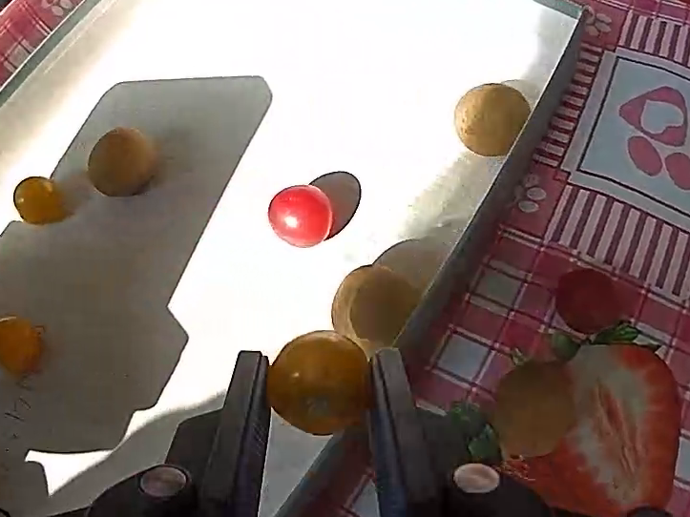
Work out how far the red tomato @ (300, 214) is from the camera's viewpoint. Somewhere near 187 mm.
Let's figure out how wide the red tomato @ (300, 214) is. Probably around 21 mm.
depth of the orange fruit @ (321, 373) 115 mm, roughly.
